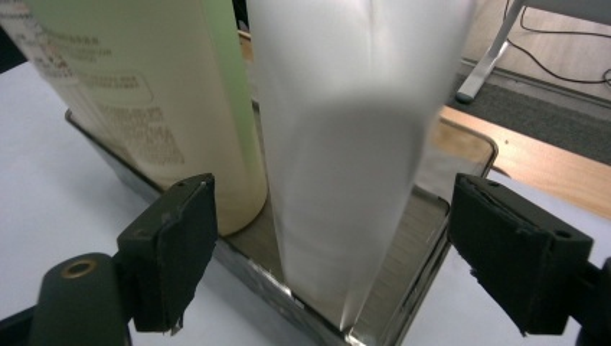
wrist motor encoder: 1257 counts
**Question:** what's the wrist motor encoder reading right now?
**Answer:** 1257 counts

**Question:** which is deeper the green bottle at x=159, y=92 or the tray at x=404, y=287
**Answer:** The tray.

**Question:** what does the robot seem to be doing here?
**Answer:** picking up or placing a white package

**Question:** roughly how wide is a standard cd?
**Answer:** about 12 cm across

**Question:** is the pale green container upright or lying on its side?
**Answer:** it's standing upright.

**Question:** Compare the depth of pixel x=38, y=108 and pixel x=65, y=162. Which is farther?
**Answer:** Pixel x=38, y=108.

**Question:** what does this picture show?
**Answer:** a dark two-jawed gripper is reaching around a shiny white package that stands next to a pale green container in a shallow tray on a white surface.

